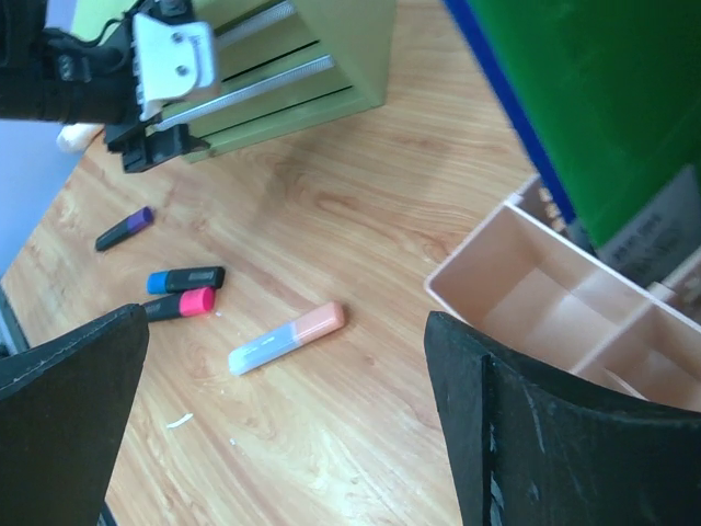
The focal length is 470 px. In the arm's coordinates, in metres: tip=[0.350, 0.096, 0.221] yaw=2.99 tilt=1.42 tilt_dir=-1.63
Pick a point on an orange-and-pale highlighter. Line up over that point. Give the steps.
Orange-and-pale highlighter: at (325, 318)
Where the gripper would land: (463, 423)
Offset right in the picture ≈ -0.090 m
Offset up in the picture ≈ 0.087 m
Picture right, in the arm's axes = (cos(yaw), sin(yaw)) = (cos(2.99), sin(2.99)) = (-0.989, 0.151)
Picture up, in the arm's axes = (-sin(yaw), cos(yaw)) = (-0.151, -0.989)
Move = offset right × picture right + offset up × picture up = -0.090 × (-0.989, 0.151) + 0.087 × (-0.151, -0.989) = (0.076, -0.100) m
New position = tip + move = (0.350, 0.096) + (0.076, -0.100) = (0.426, -0.004) m
Length of the move = √(0.076² + (-0.100)²) = 0.126 m
Already lined up (within 0.02 m)? 0.126 ≥ 0.02, so no
